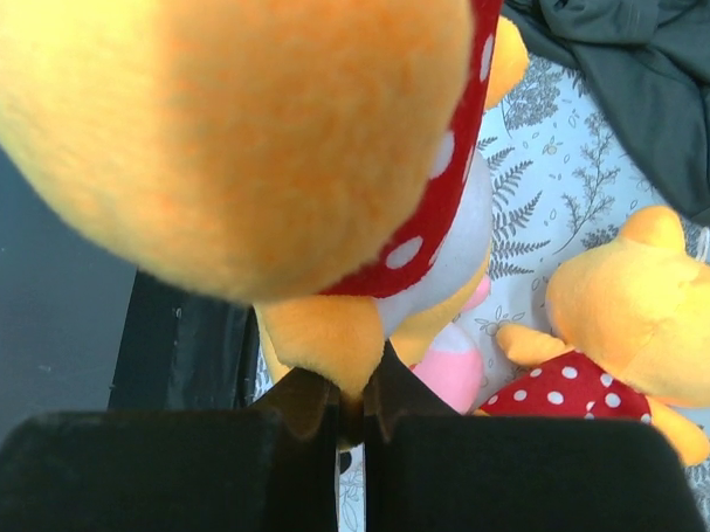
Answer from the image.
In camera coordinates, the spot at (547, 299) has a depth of 304mm.
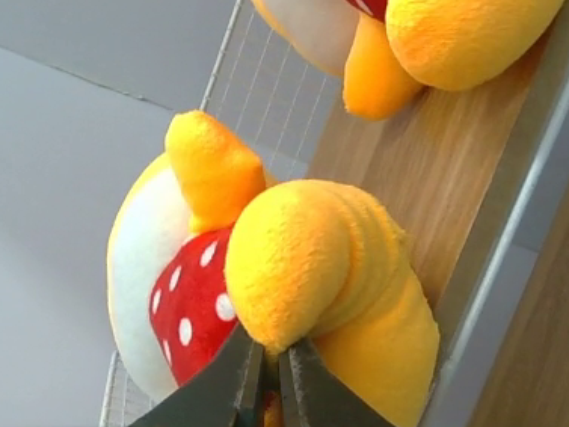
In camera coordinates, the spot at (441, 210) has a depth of 180mm.
